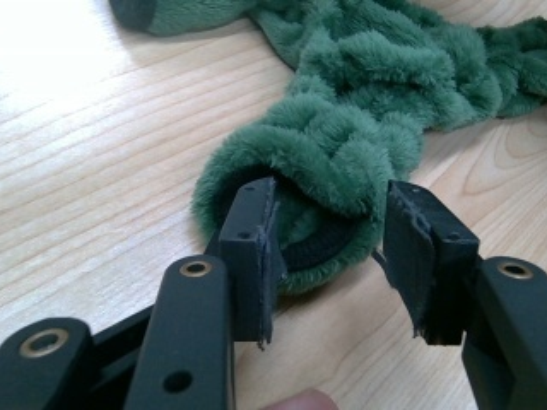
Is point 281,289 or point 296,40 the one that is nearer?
point 281,289

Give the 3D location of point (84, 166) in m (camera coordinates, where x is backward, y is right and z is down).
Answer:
(-0.122, -0.060, -0.012)

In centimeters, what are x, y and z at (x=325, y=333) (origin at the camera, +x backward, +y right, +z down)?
(-11.1, 1.6, 3.9)

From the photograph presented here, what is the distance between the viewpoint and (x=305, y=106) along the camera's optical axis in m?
0.13

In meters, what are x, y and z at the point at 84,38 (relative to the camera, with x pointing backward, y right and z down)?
(-0.153, -0.076, -0.067)

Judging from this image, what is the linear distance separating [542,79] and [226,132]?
16.9cm

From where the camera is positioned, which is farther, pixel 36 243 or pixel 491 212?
pixel 491 212

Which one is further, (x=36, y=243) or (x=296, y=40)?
(x=296, y=40)

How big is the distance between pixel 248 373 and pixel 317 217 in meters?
0.05

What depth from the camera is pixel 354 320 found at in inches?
4.53

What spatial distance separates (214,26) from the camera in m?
0.17

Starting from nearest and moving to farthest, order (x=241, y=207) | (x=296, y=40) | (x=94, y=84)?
1. (x=241, y=207)
2. (x=94, y=84)
3. (x=296, y=40)

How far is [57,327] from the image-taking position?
2.34 inches

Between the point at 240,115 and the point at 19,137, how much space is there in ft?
0.24

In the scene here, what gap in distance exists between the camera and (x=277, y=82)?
0.544 feet

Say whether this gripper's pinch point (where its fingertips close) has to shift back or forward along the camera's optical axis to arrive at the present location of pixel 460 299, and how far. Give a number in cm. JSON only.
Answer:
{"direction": "back", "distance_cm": 4.0}

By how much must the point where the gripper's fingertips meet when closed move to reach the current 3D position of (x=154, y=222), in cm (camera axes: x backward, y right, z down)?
(-0.5, -5.3, -0.2)

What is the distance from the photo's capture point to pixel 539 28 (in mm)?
202

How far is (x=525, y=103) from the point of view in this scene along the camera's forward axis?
0.19 metres

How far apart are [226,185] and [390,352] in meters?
0.07

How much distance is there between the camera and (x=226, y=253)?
7.3 centimetres

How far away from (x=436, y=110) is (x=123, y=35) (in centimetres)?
13.5

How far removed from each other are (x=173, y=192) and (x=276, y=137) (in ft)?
0.15

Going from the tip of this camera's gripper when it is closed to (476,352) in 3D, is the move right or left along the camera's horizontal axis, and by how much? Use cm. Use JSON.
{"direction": "right", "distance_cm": 2.2}

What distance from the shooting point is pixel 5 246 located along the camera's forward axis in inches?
4.10

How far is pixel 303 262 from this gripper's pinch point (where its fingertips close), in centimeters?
1.9

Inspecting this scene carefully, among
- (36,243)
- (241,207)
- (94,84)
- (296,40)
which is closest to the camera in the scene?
(241,207)
